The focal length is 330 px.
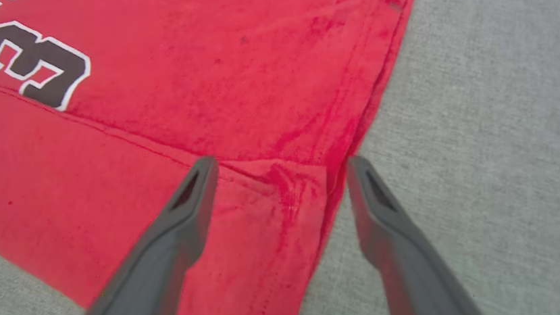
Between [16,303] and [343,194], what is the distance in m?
0.158

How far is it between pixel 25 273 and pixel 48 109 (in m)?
0.082

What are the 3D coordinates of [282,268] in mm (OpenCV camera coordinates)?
(1, 46, 140)

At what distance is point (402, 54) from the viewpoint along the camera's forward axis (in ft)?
0.570

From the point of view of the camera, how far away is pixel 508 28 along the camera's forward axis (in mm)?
179

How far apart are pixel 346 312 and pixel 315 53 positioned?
124mm

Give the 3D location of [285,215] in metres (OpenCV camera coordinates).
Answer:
(0.002, 0.026, 0.147)

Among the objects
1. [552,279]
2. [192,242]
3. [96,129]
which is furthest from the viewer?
[96,129]

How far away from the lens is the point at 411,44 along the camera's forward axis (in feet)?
0.577

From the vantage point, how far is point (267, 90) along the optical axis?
6.54 inches

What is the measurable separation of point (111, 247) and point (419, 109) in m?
0.159

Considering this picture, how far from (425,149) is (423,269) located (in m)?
0.099

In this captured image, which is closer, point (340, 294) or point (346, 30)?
point (340, 294)

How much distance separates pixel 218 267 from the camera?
14.1cm

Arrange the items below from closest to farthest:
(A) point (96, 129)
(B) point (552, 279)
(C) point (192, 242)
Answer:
(C) point (192, 242), (B) point (552, 279), (A) point (96, 129)

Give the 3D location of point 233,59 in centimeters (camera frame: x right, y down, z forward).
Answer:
(-2.5, -5.2, 17.4)

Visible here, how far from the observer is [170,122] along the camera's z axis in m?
0.163

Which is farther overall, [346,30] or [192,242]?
[346,30]

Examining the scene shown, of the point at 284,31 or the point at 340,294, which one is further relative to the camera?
the point at 284,31

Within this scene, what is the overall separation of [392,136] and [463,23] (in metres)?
0.083

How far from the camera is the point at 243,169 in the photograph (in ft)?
0.505

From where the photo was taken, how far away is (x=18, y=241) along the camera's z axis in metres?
0.153

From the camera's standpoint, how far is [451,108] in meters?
0.162
